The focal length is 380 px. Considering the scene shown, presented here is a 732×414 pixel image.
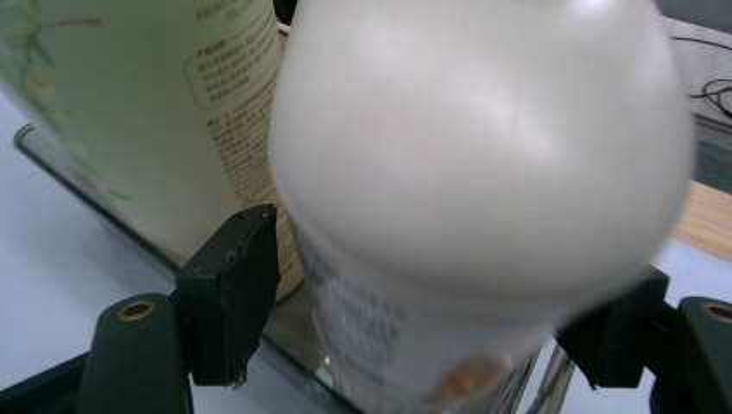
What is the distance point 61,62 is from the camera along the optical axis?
0.082m

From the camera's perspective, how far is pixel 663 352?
0.070 m

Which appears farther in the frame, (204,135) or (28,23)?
(204,135)

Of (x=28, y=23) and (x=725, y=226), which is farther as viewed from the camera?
(x=725, y=226)

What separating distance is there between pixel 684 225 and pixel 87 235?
1.327 ft

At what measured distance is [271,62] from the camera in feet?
0.381

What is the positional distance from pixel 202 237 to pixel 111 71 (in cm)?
7.0

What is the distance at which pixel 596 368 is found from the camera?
3.01 inches

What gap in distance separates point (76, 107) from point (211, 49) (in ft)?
0.119

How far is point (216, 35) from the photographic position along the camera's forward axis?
93 mm

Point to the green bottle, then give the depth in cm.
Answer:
(147,111), 9.7 cm

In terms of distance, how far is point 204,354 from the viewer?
70 mm

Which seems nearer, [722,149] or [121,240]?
[121,240]

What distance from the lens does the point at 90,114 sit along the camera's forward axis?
9.4 centimetres

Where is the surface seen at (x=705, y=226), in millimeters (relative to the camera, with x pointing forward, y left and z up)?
(262, -239, -14)

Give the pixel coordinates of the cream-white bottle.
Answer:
[484, 173]

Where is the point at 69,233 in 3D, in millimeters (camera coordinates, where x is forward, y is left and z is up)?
(239, 189, -18)

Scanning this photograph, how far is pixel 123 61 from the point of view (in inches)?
3.34

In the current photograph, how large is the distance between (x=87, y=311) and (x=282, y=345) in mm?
154
